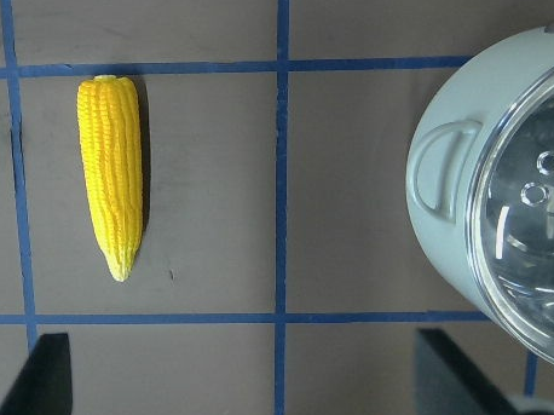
In the real world, how wide is the corn? Measure in meters.
=> 0.047
Length of the corn? Measure in meters.
=> 0.184
Give me the depth of the corn. Measure in meters.
=> 0.456
